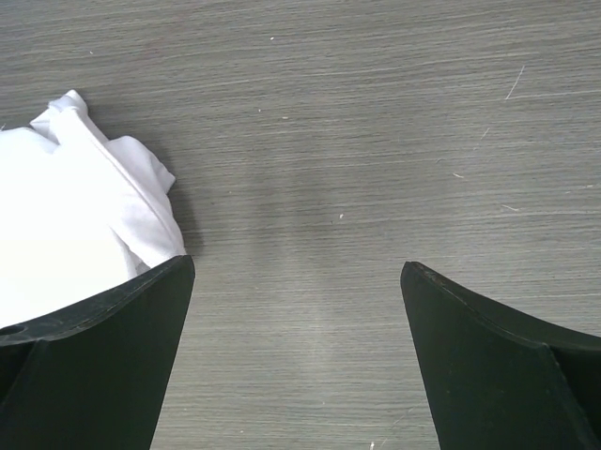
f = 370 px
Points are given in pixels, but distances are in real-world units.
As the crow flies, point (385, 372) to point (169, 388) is 185 mm.
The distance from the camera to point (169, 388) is 316 mm.
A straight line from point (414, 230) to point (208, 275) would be 172 mm long.
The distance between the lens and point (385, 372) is 298 mm.
